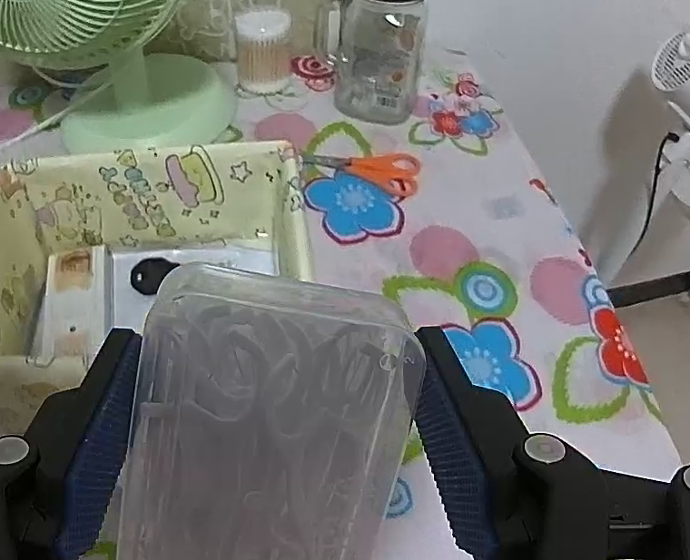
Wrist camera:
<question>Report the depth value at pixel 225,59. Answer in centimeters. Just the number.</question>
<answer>57.8</answer>
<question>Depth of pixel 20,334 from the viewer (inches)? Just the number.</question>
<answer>12.4</answer>
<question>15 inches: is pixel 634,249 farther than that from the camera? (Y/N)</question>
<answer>Y</answer>
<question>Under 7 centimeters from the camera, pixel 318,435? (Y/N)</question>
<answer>N</answer>
